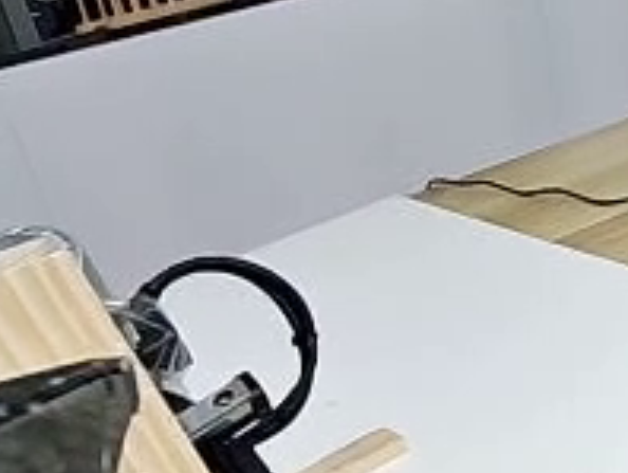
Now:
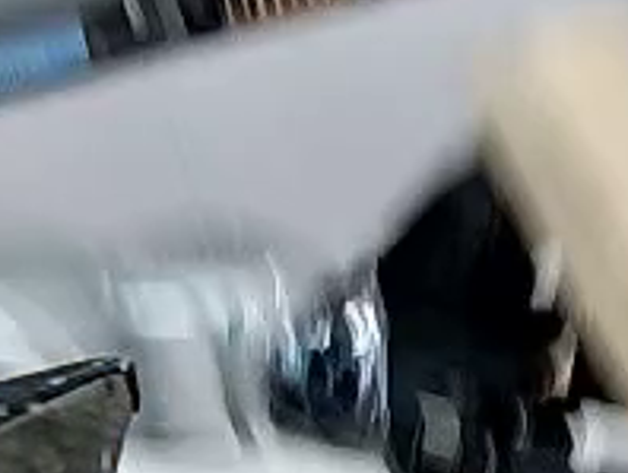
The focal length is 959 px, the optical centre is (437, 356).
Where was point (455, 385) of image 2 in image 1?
out of view
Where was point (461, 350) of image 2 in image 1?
out of view
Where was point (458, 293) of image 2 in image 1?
out of view
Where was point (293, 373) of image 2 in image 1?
out of view
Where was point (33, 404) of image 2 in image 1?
on the gripper
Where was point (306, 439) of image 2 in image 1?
out of view
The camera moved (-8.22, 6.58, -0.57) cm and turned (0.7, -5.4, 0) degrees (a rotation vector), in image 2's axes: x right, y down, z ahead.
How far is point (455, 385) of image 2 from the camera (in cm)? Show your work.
Match in image 1: out of view, so can't triangulate
Estimated depth ≈ 21.7 cm
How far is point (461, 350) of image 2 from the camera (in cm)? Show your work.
Match in image 1: out of view, so can't triangulate
Estimated depth ≈ 21.9 cm
